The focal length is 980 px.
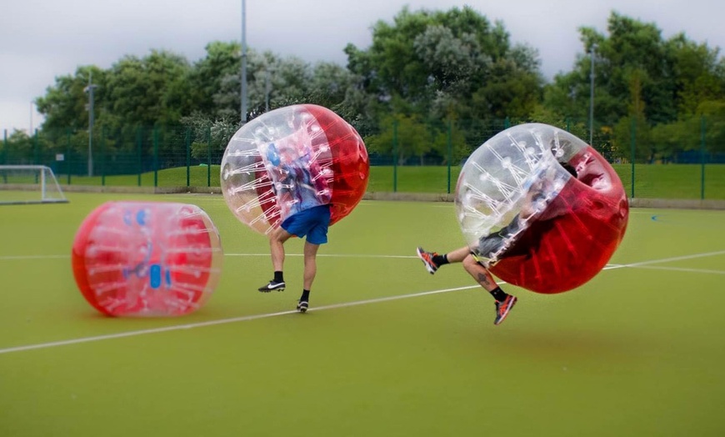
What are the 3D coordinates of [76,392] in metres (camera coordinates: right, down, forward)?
(-1.70, 1.03, 5.82)

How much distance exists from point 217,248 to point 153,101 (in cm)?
6456

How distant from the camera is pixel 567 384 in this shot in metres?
6.14

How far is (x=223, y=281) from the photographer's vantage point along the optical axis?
10805 millimetres

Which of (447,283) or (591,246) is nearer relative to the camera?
(591,246)

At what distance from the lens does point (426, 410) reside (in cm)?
546

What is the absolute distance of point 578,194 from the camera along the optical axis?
24.1ft

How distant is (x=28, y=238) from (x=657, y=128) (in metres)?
22.2

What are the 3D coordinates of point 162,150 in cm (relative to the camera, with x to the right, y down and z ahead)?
(-722, -246, 3553)

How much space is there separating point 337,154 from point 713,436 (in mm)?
4869

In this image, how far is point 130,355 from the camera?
22.5 feet

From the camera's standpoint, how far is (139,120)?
70.5 metres

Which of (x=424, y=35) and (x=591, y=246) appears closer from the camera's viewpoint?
(x=591, y=246)

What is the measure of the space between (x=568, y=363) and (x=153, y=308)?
3.56 metres

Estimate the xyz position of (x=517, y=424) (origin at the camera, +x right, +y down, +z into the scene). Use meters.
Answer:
(0.82, 1.09, 5.20)

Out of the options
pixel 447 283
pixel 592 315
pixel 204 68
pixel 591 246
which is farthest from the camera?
pixel 204 68

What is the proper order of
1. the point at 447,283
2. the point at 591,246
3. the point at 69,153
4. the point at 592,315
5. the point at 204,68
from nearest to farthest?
the point at 591,246 → the point at 592,315 → the point at 447,283 → the point at 69,153 → the point at 204,68

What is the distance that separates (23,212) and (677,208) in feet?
57.2

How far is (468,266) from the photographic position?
7.84 meters

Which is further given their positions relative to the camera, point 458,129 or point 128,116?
point 128,116

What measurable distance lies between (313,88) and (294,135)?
35295 millimetres

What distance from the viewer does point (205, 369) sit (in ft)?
21.3

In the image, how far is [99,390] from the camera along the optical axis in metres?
5.86
